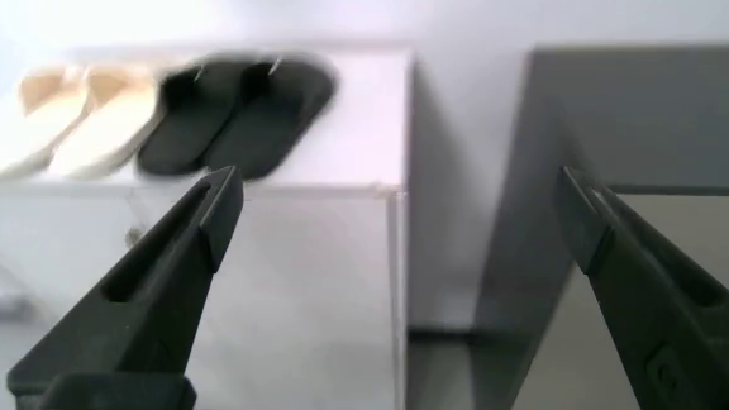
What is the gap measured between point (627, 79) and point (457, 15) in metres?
0.24

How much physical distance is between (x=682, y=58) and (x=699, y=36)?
5.4cm

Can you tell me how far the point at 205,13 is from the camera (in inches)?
24.70

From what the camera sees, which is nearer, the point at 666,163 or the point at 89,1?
the point at 666,163

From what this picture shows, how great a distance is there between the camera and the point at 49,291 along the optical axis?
682 millimetres

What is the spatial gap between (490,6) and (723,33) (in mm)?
340

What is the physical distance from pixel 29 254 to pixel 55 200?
17.7 centimetres

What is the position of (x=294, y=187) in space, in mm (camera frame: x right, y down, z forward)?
(-72, -18, 428)

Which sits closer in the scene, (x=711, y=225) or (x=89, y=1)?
(x=711, y=225)

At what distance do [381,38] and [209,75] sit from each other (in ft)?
0.86

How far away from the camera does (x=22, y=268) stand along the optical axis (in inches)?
24.63

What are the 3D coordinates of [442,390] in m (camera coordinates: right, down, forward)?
(0.200, 0.474, 1.052)

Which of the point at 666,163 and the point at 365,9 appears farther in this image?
the point at 365,9

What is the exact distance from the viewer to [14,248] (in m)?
0.58

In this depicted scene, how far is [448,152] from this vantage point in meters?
0.77

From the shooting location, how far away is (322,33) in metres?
0.63

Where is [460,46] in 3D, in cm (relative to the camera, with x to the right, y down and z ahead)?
(14.7, -24.4, 62.6)

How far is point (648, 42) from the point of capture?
1.957ft

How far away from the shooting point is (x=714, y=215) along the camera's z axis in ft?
1.27

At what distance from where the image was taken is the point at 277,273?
56.0 cm

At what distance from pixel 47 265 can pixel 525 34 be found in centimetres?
78.4
